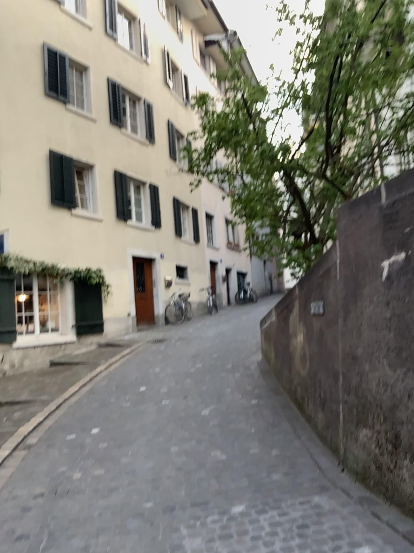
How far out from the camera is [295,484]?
3.49 metres

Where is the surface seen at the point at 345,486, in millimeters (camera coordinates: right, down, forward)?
(1002, 1539, 3381)

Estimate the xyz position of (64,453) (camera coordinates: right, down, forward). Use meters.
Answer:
(-1.44, 1.79, 4.65)

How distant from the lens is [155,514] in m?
3.22

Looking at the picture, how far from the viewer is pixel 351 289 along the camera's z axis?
3.63 m

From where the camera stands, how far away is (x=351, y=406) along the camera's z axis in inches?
139

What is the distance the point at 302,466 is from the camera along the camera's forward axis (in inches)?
149

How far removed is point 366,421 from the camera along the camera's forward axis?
3316 millimetres

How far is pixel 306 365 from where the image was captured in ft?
15.7

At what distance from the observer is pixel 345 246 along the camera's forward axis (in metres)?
3.74

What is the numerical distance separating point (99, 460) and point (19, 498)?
0.81 meters

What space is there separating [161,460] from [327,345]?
1.82m

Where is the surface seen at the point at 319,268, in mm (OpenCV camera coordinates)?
(1084, -68, 4512)

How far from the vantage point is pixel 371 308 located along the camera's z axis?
3.35 metres

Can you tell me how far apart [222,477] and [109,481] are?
94cm
